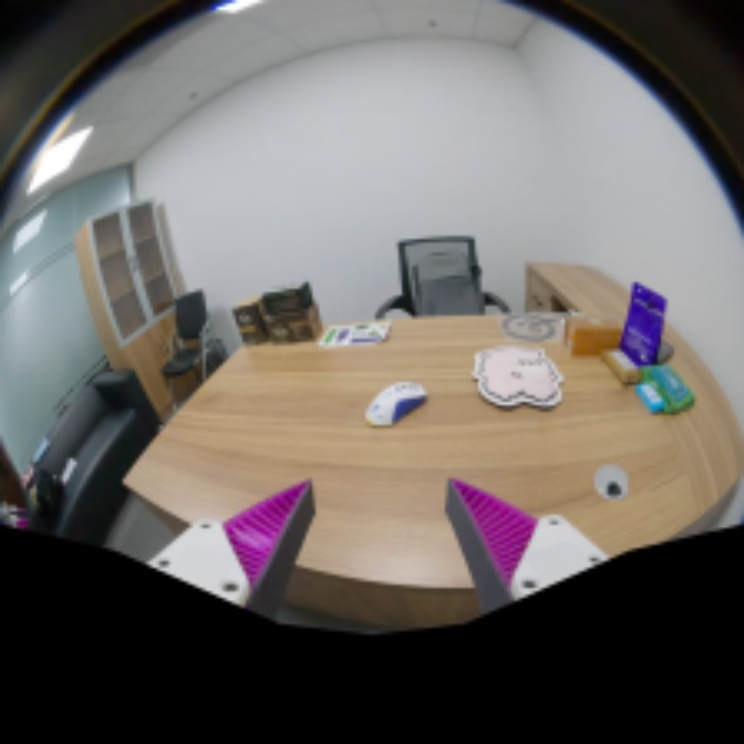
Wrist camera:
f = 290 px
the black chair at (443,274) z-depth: 140.8 cm
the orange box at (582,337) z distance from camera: 55.6 cm
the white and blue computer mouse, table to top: 3.5 cm
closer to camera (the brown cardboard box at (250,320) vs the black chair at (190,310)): the brown cardboard box
